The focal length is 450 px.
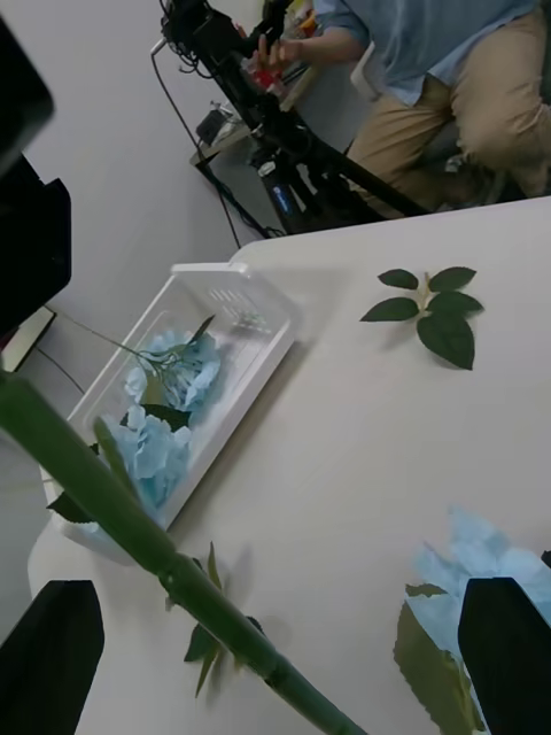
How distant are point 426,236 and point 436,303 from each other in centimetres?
12.4

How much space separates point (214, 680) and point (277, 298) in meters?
0.39

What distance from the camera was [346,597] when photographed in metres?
0.34

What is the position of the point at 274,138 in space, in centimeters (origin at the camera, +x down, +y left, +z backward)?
(-45.7, -1.1, -88.9)

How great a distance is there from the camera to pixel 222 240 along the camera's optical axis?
92.16 inches

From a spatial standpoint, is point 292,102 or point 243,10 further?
point 243,10

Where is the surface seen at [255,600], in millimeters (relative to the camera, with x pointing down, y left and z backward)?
(207, 13, -401)

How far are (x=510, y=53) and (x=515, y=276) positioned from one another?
3.442ft

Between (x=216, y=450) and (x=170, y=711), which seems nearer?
(x=170, y=711)

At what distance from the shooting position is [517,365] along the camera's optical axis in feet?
1.17

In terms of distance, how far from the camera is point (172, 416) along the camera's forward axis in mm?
594

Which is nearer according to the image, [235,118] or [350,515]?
[350,515]

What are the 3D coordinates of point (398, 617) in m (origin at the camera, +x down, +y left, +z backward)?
(0.172, -0.090, -0.310)

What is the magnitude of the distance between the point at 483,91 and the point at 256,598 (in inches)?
50.57

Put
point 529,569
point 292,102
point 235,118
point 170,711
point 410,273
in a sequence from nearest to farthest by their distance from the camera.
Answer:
1. point 529,569
2. point 170,711
3. point 410,273
4. point 292,102
5. point 235,118

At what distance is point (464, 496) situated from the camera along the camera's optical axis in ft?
1.07

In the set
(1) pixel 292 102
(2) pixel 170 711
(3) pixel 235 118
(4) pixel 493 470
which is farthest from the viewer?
(3) pixel 235 118

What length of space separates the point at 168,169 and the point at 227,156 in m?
0.30

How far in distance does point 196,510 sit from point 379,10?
1370 mm

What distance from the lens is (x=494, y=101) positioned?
109.3 cm

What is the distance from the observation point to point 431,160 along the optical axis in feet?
4.61

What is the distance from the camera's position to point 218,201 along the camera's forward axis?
7.510 ft

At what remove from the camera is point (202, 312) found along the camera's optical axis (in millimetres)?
748
